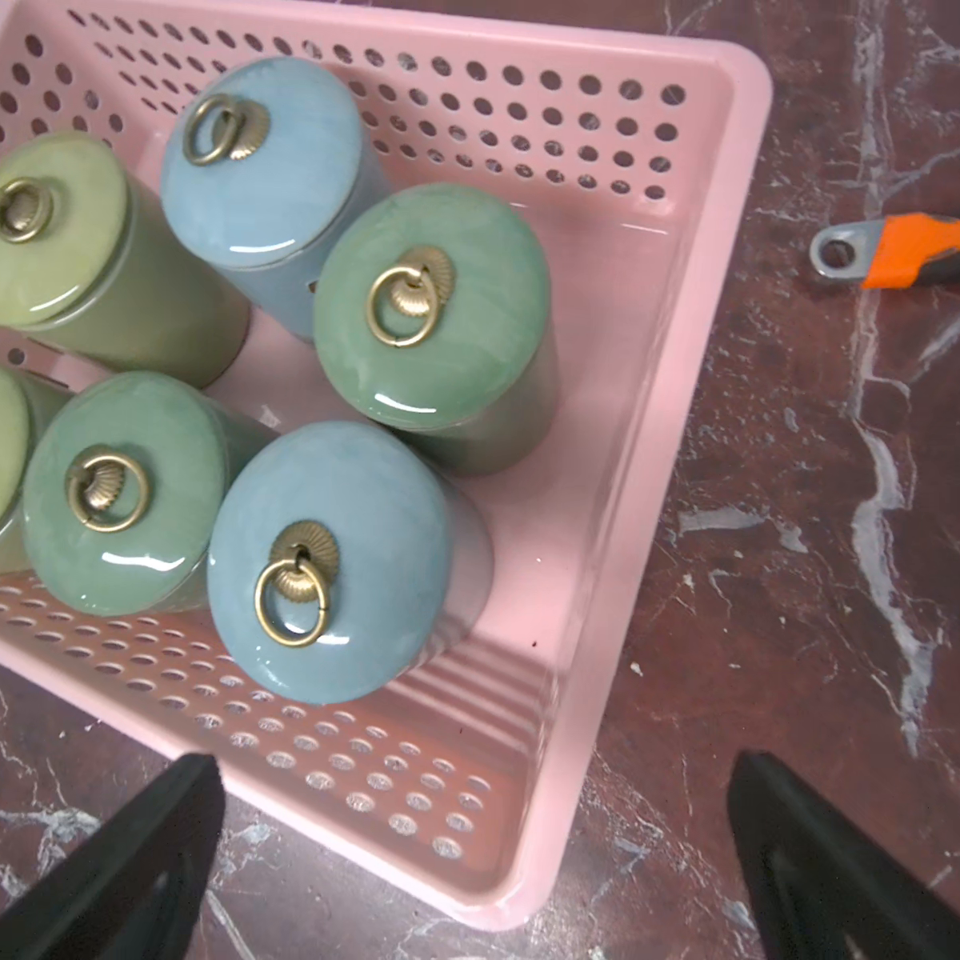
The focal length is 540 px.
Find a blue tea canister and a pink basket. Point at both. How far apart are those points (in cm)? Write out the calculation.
Blue tea canister: at (350, 548), depth ≈ 15.5 cm
Pink basket: at (606, 128), depth ≈ 21.0 cm
Difference across the image ≈ 16.9 cm
Depth difference = 21.0 − 15.5 = 5.5 cm
Distance = √(difference across the image² + depth difference²) = √(16.9² + 5.5²) = 17.8 cm
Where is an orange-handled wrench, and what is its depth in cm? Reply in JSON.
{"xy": [910, 248], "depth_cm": 21.6}
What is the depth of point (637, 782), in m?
0.215
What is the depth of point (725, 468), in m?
0.229
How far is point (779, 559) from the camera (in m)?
0.219
